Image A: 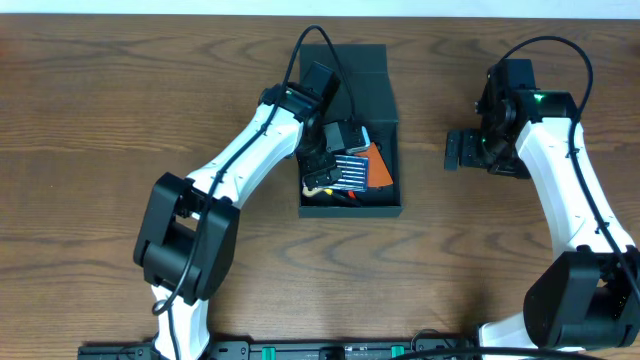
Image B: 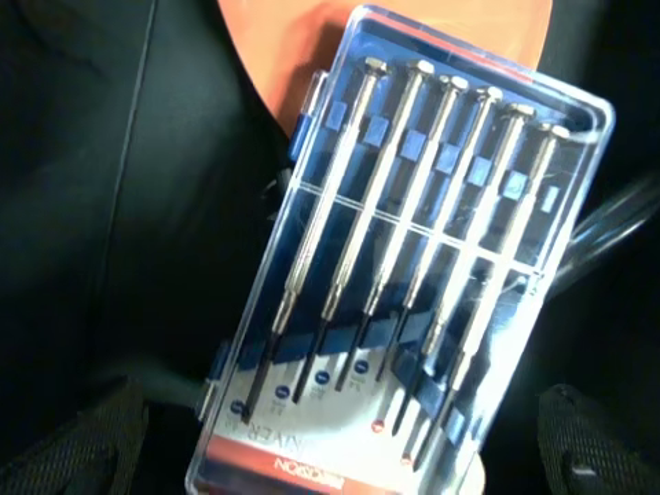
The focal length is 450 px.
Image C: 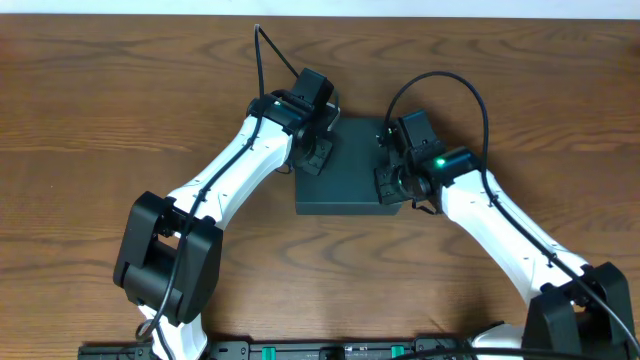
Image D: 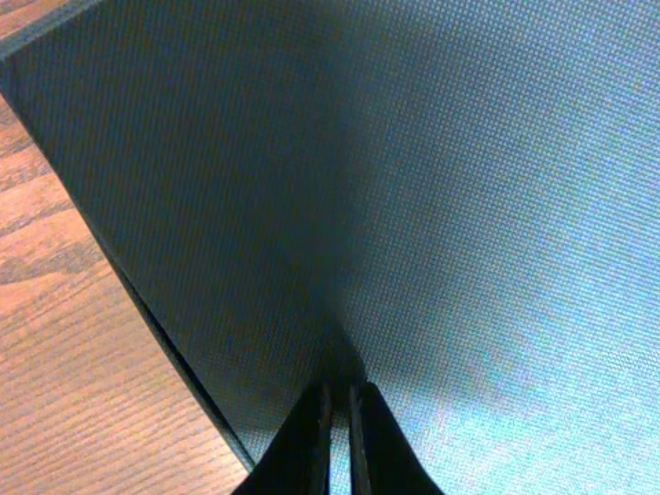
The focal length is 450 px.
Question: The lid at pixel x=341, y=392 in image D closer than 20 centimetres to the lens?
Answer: yes

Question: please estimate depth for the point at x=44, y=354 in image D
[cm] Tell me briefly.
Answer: Approximately 18.0 centimetres.

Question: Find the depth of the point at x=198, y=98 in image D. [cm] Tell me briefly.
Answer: About 8.4 centimetres.

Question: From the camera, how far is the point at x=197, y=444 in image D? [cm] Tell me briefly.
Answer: Its depth is about 19.0 centimetres.

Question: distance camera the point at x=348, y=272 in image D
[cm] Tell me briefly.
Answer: It's about 9.2 centimetres away.

